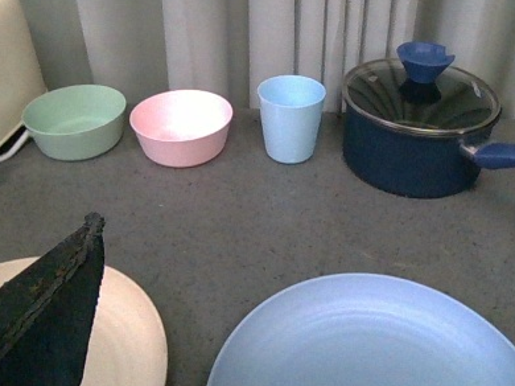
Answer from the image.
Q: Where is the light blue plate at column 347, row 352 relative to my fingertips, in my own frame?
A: 4.6 cm to the right, 26.8 cm down, 17.1 cm forward
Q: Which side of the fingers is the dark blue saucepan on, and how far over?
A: 13.8 cm to the right
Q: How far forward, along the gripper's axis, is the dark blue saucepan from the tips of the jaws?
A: approximately 38.1 cm
